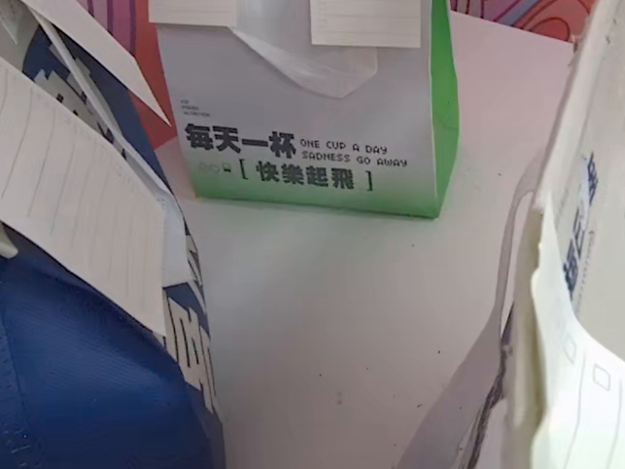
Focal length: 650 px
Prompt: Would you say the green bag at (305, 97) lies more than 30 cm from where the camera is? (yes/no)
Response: Yes.

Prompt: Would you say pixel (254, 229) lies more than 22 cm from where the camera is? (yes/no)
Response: Yes.

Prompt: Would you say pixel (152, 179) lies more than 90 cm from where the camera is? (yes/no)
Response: No.

